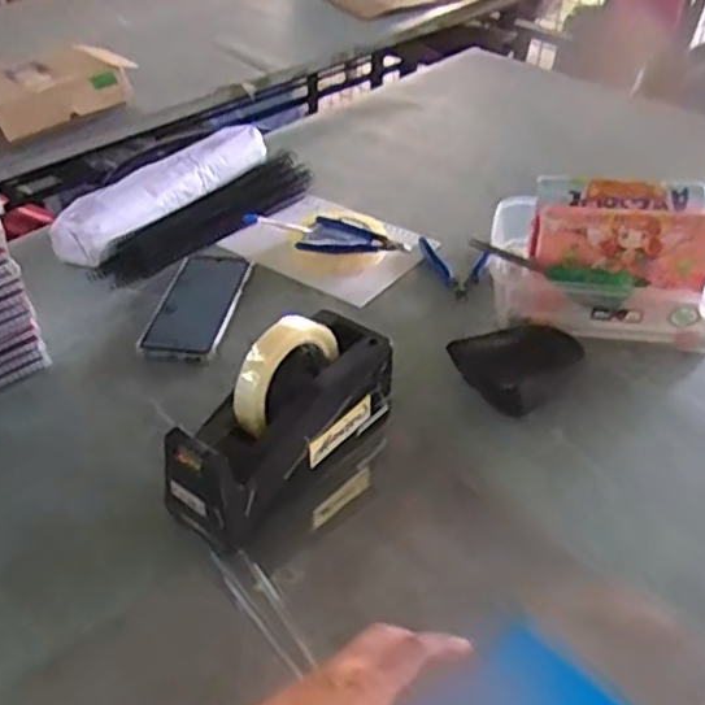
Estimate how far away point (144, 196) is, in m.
0.95
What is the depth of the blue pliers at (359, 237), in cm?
89.3
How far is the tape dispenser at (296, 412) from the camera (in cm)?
63.0
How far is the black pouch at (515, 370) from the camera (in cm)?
71.6
